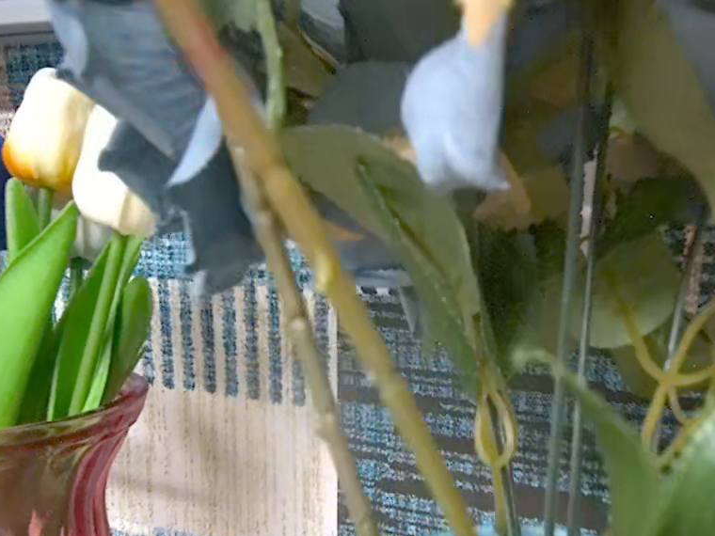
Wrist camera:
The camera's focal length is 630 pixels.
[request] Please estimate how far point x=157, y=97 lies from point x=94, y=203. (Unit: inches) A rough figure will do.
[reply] 4 in
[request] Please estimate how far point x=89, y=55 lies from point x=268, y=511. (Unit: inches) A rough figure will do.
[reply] 11 in
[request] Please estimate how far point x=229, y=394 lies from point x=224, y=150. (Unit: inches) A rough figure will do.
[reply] 11 in
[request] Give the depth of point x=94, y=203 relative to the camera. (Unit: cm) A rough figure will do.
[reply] 24 cm
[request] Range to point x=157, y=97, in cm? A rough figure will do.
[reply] 14 cm
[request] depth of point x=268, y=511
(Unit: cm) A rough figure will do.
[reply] 37 cm
